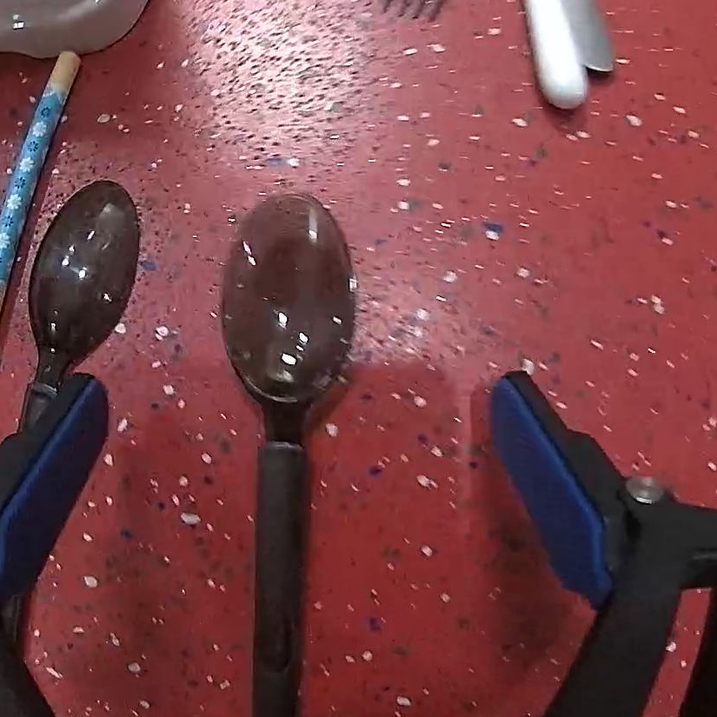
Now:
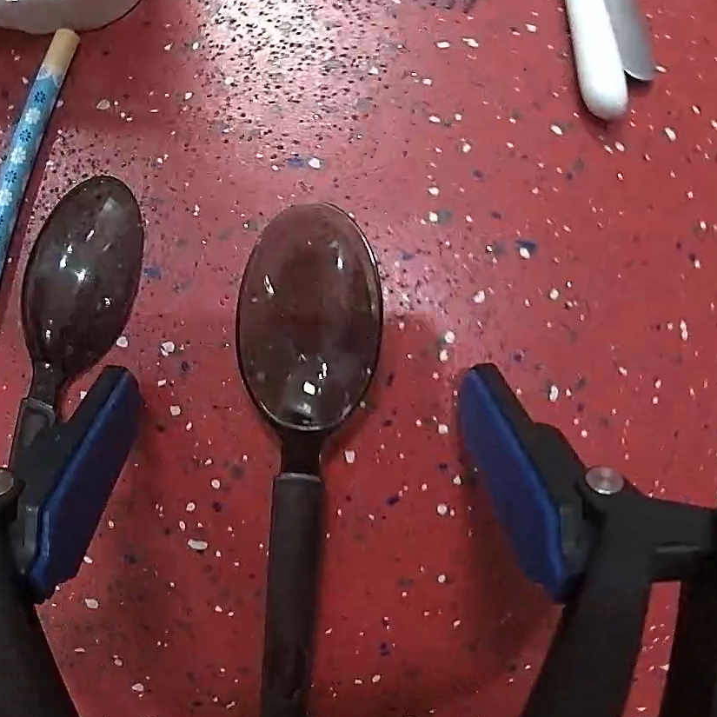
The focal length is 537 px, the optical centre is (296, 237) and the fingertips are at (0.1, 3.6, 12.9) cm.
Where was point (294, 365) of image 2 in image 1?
[273, 341]
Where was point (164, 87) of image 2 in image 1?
[157, 100]
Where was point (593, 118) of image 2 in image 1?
[555, 110]
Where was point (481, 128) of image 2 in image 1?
[446, 123]
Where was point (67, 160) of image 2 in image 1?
[71, 168]
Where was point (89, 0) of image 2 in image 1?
[88, 25]
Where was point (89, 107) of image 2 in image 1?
[90, 121]
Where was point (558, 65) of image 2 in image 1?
[520, 63]
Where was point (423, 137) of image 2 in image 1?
[393, 135]
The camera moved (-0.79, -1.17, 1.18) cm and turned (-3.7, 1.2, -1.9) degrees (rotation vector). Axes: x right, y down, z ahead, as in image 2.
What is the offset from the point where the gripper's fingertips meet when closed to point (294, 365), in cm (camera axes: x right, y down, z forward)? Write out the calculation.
In image 1: (273, 341)
Lens distortion: small
Without the rotation = (273, 341) rotated by (3.7, -1.2, 1.9) degrees = (259, 305)
Disparity in y = 305 - 365 = -60 px
Pixels from centre = 305 - 237 = 68 px
Depth = (focal length * move down - pixels from centre * move ahead) / disparity = (537 * (-1.17) - 68 * 1.18) / (-60) = (-628.29 - 80.24) / (-60) = -708.53 / (-60) = 11.8 cm
Right of the camera = (x - centre x) * depth / focal length = (294 - 296) * 11.8 / 537 = 0.0 cm
Down from the camera = (y - centre y) * depth / focal length = (365 - 237) * 11.8 / 537 = 2.8 cm
Offset = (right, down, depth) - fingertips = (0.0, 2.8, 11.8) - (0.1, 3.6, 12.9) = (-0.1, -0.8, -1.1) cm
Between the fingers? maybe
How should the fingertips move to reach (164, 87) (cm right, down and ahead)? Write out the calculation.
In image 1: (157, 100)
Lens distortion: small
Without the rotation = (157, 100) rotated by (3.7, -1.2, 1.9) degrees = (147, 57)
Disparity in y = 57 - 87 = -30 px
Pixels from centre = 57 - 237 = -180 px
Depth = (focal length * move down - pixels from centre * move ahead) / disparity = (537 * (-1.17) - (-180) * 1.18) / (-30) = (-628.29 - (-212.4)) / (-30) = -415.89 / (-30) = 13.9 cm
Right of the camera: about -3.6 cm
Down from the camera: about -4.1 cm
Offset = (right, down, depth) - fingertips = (-3.6, -4.1, 13.9) - (0.1, 3.6, 12.9) = (-3.7, -7.7, 1.0) cm
Between the fingers? no
